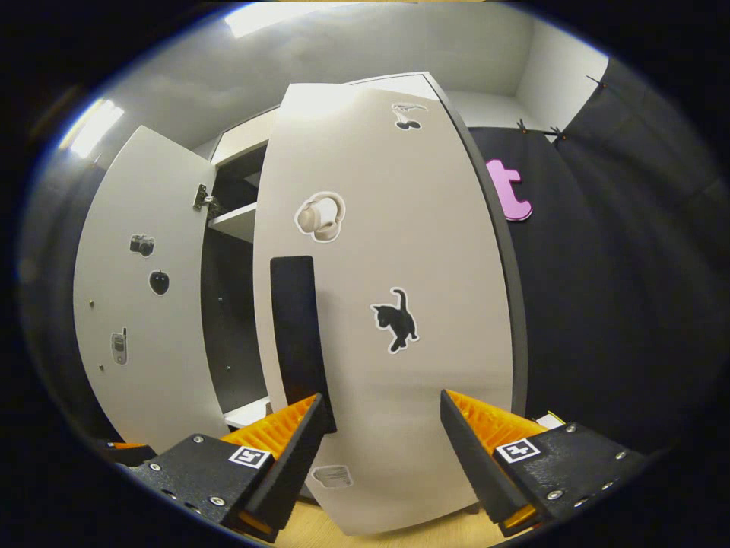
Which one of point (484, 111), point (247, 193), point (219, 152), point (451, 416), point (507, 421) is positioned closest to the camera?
point (507, 421)

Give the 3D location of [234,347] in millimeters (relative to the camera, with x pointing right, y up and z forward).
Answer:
(-281, -175, 444)

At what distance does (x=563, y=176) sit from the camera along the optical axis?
0.584m

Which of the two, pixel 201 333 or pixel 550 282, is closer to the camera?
pixel 201 333

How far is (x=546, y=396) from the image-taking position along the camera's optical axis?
46.6 centimetres

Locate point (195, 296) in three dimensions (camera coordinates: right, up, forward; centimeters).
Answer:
(-30.8, -4.3, 35.8)

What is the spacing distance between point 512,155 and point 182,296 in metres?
1.066

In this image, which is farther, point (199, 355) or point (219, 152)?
point (219, 152)

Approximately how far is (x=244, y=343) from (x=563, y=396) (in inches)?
34.96

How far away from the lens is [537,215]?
60.8 cm

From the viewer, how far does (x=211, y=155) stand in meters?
0.422

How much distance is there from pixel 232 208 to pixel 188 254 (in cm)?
18.1

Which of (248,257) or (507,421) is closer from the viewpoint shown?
(507,421)

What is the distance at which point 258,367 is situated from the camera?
0.505 meters

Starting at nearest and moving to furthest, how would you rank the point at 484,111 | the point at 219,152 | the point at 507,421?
the point at 507,421 → the point at 219,152 → the point at 484,111

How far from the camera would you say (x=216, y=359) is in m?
0.377

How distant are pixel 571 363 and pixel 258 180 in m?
1.042

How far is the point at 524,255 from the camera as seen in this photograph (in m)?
0.604

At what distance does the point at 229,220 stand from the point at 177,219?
0.370ft

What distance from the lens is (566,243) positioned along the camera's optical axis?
55.4 centimetres

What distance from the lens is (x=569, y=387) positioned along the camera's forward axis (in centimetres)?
44.3

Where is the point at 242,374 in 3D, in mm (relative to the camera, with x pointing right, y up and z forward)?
(-272, -244, 440)

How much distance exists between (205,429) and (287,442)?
376 millimetres
